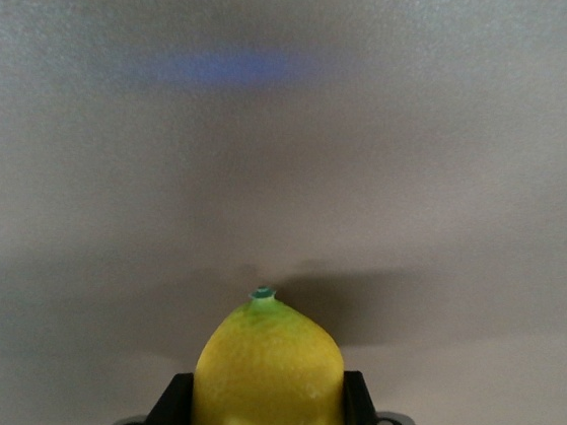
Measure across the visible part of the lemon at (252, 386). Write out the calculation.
Real size ~ 5.3 cm
Edge pixels: (194, 386), (342, 386)
Size in pixels = 342 - 194 = 148 px
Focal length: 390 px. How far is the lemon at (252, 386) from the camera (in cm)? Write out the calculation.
Depth = focal length * real size / size in pixels = 390 * 5.3 / 148 = 14.0 cm
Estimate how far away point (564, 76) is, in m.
0.119
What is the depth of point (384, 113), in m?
0.127
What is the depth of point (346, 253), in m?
0.156
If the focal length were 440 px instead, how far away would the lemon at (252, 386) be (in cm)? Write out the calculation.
Depth = focal length * real size / size in pixels = 440 * 5.3 / 148 = 15.8 cm
